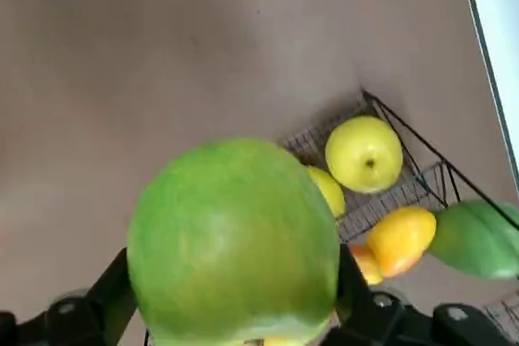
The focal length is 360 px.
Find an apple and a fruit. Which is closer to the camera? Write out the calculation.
Apple: at (322, 175), depth ≈ 54.3 cm
Fruit: at (233, 244), depth ≈ 10.6 cm
Compare the depths: 10.6 < 54.3
Closer: fruit
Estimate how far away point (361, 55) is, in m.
0.56
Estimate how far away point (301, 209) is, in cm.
11.7
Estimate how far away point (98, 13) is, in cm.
54.7
